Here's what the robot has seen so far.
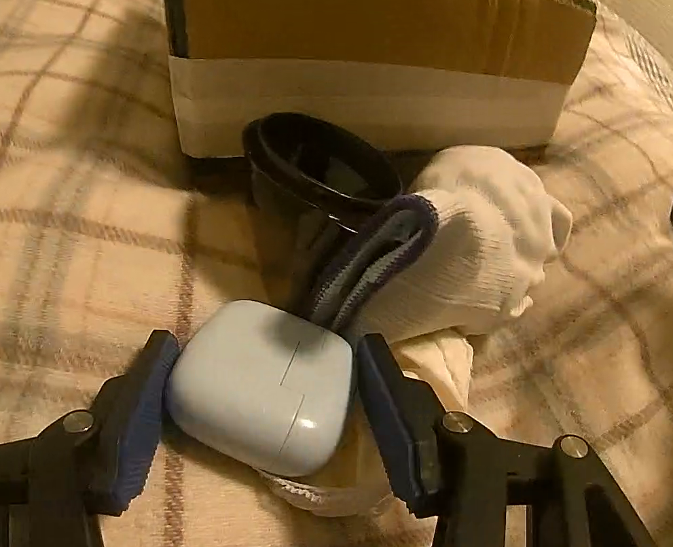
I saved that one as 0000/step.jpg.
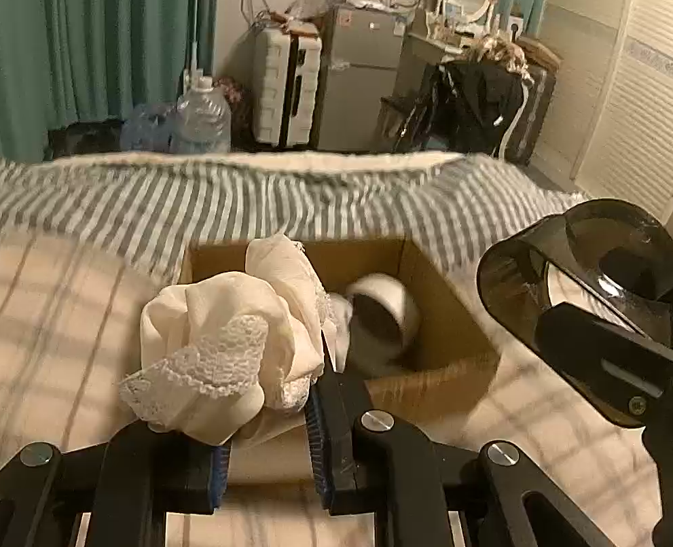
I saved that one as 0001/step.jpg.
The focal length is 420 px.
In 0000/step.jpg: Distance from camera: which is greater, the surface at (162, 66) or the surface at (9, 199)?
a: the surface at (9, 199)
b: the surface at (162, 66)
b
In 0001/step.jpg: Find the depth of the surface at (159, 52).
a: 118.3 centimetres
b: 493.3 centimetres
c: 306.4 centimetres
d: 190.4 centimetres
d
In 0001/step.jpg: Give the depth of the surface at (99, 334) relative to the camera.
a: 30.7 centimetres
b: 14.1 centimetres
a
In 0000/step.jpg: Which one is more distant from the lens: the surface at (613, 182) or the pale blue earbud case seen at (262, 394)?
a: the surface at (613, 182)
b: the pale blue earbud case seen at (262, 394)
a
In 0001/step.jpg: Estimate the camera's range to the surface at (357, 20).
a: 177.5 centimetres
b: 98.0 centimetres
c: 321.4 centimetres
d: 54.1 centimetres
a
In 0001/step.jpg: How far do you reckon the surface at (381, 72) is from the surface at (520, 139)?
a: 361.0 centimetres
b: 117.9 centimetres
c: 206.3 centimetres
b
